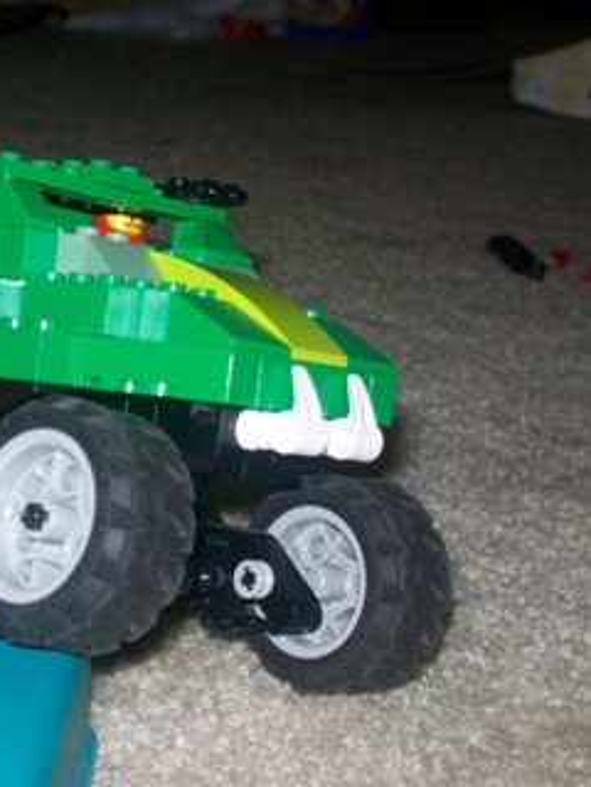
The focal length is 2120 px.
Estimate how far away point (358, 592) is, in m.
0.414
